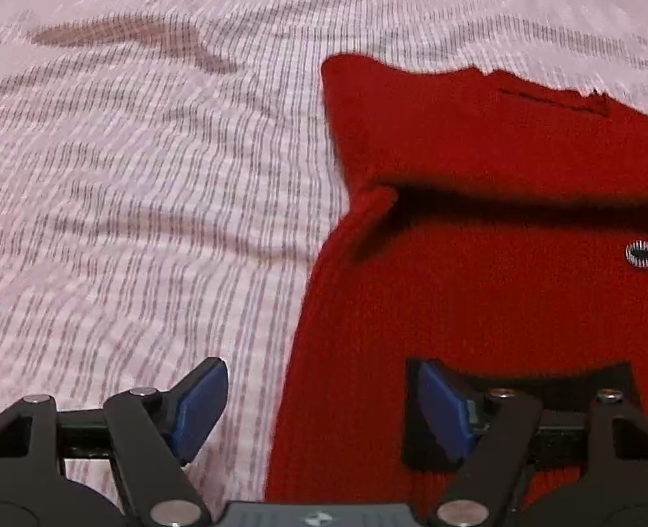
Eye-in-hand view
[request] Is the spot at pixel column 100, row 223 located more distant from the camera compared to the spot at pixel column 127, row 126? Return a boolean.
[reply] false
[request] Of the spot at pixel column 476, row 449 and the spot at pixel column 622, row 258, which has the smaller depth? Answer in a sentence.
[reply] Between the spot at pixel column 476, row 449 and the spot at pixel column 622, row 258, the one closer to the camera is the spot at pixel column 476, row 449.
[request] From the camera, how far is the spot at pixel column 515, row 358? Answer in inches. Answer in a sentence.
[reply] The spot at pixel column 515, row 358 sits 8.2 in from the camera.
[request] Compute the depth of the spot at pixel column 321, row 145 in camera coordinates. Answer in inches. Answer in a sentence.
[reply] The spot at pixel column 321, row 145 sits 12.7 in from the camera.
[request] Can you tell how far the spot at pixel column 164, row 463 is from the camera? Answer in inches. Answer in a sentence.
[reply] From the viewpoint of this photo, the spot at pixel column 164, row 463 is 2.9 in away.
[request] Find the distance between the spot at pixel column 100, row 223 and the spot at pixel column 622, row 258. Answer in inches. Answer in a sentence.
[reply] The spot at pixel column 100, row 223 and the spot at pixel column 622, row 258 are 12.1 in apart.
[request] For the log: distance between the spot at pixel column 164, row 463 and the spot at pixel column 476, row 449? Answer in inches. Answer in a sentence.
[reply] The spot at pixel column 164, row 463 and the spot at pixel column 476, row 449 sit about 2.1 in from each other.
